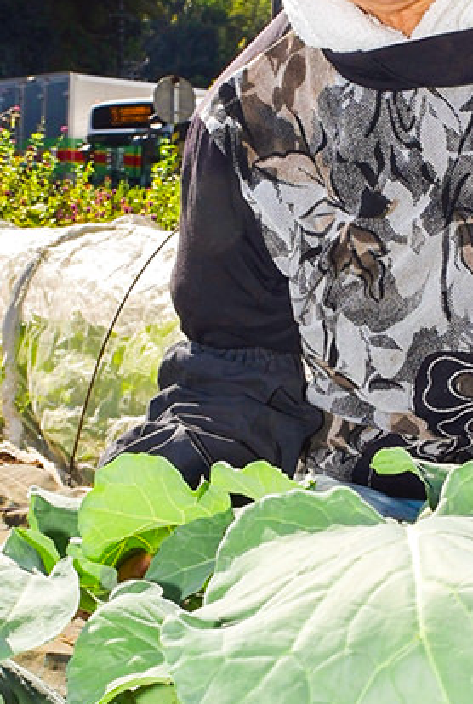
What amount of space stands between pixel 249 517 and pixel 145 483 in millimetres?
258

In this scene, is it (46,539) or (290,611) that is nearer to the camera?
(290,611)

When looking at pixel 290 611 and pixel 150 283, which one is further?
pixel 150 283

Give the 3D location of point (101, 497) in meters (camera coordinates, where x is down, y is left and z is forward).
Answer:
(0.13, 0.12, 1.19)

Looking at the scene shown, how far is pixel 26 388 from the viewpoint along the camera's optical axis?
4.78 m

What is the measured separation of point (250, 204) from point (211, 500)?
80 centimetres

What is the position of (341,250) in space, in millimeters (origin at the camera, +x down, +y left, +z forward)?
(-139, -144, 1842)

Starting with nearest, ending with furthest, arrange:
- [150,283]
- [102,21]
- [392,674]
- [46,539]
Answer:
[392,674], [46,539], [150,283], [102,21]

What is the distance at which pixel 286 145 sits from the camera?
6.11 feet

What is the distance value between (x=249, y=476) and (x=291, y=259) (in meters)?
0.81

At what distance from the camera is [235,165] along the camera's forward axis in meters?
1.89

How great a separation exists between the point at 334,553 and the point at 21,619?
291 mm

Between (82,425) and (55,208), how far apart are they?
14.6ft

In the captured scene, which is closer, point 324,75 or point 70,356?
point 324,75

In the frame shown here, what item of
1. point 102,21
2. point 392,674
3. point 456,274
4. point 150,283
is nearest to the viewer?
point 392,674

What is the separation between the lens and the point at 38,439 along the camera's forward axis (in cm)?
478

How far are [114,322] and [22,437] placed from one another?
2.42ft

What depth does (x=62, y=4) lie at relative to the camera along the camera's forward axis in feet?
106

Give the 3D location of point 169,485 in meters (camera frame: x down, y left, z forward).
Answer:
(0.12, 0.06, 1.18)

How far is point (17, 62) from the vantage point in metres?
31.7

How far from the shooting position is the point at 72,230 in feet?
16.8

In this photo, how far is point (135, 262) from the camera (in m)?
4.69

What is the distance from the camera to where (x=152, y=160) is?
17.4 metres
